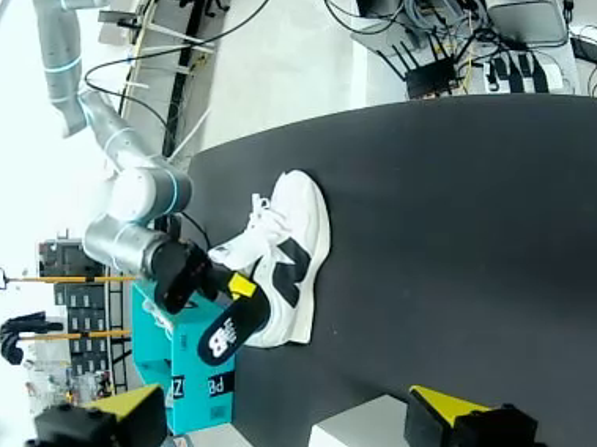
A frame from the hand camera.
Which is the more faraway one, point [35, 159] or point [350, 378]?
point [35, 159]
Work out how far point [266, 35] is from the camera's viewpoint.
7.3ft
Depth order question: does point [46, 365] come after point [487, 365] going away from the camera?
yep
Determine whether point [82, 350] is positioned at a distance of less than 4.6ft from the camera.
nope
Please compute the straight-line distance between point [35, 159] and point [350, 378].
11.2ft
